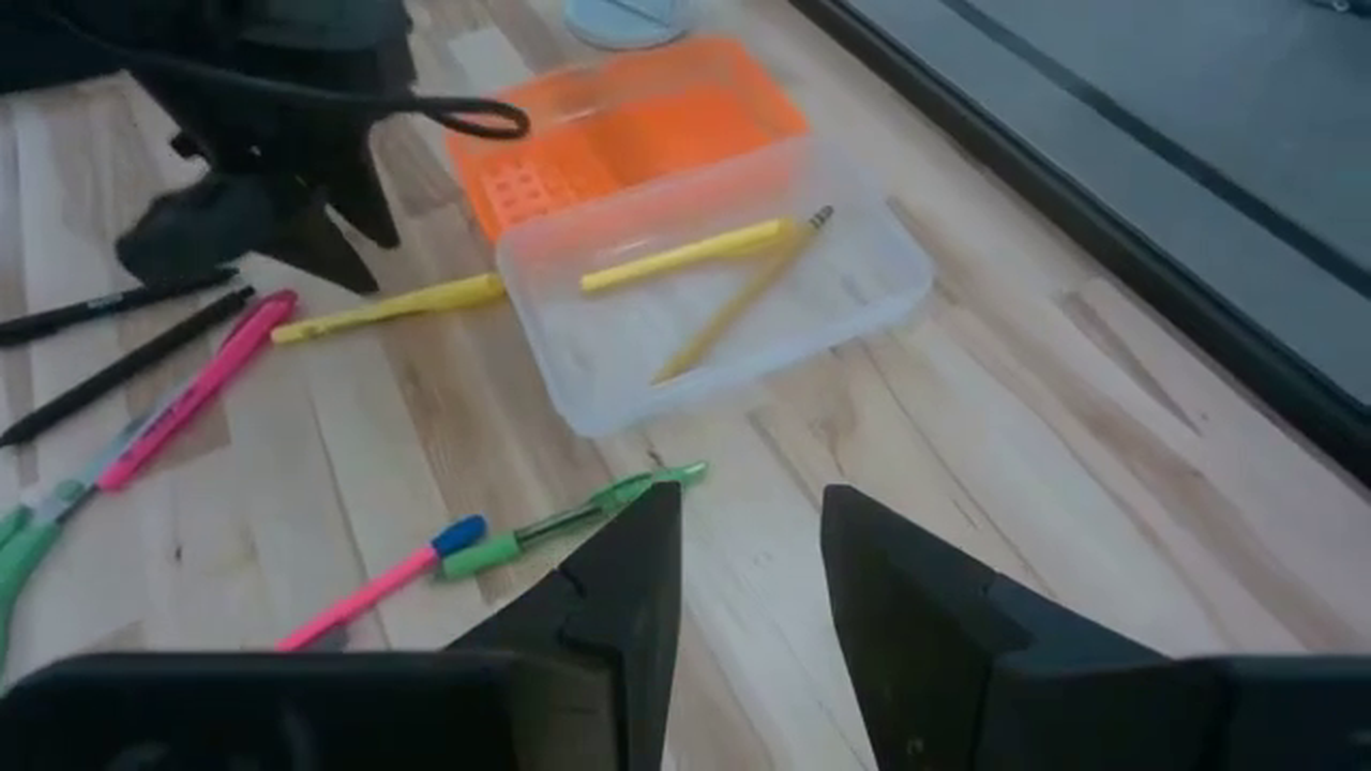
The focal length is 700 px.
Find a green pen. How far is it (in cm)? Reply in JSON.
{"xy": [502, 549], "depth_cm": 32.5}
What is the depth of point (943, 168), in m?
0.47
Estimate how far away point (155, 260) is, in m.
0.27
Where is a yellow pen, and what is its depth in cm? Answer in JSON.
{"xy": [463, 292], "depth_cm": 40.7}
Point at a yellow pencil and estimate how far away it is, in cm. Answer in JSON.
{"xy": [688, 356], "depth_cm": 38.6}
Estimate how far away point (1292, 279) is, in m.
1.31
